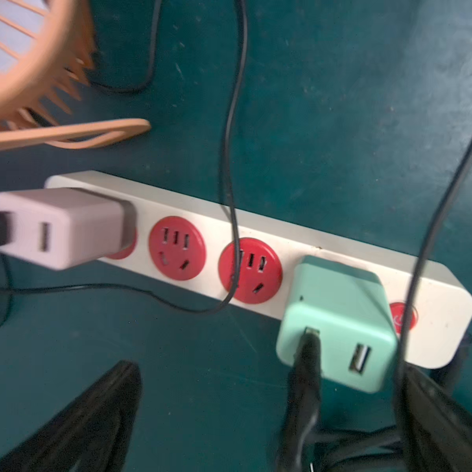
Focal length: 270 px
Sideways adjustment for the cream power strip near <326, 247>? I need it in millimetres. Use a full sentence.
The left/right gap between the gripper fingers and the cream power strip near <326, 247> measures 30 millimetres right.

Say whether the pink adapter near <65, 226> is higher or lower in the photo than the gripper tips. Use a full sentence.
The pink adapter near <65, 226> is higher in the photo.

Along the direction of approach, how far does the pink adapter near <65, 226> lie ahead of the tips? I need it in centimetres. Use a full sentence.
Depth-wise, along the approach, the pink adapter near <65, 226> lies in front of the fingers by 3.7 centimetres.

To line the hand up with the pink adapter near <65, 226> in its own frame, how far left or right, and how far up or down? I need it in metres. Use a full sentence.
The alignment correction needed for the pink adapter near <65, 226> in the end effector's frame is 0.084 metres left and 0.039 metres up.

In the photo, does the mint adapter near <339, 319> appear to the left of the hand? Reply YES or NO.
NO

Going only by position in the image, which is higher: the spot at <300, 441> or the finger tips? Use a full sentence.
In the image, the finger tips appear higher than the spot at <300, 441>.

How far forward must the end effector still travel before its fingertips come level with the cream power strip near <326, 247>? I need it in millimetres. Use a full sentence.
Along the tool axis, the cream power strip near <326, 247> sits beyond the tool tip by 54 millimetres.

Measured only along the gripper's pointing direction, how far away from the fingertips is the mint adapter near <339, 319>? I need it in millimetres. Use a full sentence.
Along the gripper's pointing direction, the mint adapter near <339, 319> lies ahead of the fingertips by 10 millimetres.

